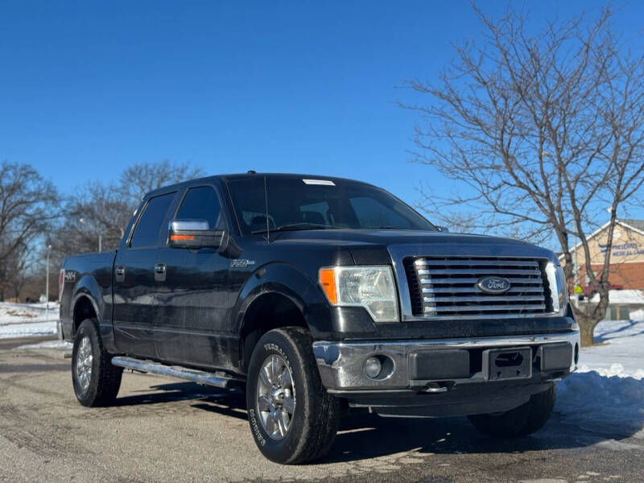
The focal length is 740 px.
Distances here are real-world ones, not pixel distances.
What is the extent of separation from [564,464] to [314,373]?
1698 mm

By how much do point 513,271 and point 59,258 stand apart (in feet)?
206

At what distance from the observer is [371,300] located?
167 inches

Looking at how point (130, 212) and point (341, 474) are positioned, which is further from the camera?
point (130, 212)

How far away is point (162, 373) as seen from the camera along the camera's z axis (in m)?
6.00

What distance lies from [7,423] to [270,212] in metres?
2.90

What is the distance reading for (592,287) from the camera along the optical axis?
47.0 ft

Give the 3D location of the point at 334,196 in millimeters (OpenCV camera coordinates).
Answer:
(104, -374, 6164)

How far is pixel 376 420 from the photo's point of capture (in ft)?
20.9

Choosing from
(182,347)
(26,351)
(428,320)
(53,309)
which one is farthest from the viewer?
(53,309)

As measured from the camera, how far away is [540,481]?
13.7 feet

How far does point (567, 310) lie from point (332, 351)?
1806 mm

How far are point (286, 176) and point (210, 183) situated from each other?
2.06 ft

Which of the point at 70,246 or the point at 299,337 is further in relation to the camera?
the point at 70,246

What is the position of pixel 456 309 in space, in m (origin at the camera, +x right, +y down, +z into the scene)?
(0.78, 0.40, 4.30)

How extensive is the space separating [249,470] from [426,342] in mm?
1350

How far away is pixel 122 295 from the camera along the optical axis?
6.73 meters

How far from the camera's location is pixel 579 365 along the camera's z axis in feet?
30.3

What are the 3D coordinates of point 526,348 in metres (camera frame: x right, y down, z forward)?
(1.23, 0.64, 4.45)

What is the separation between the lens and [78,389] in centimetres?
743

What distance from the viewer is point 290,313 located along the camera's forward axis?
16.1 feet

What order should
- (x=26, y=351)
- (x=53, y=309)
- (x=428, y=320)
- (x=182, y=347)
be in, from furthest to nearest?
(x=53, y=309)
(x=26, y=351)
(x=182, y=347)
(x=428, y=320)
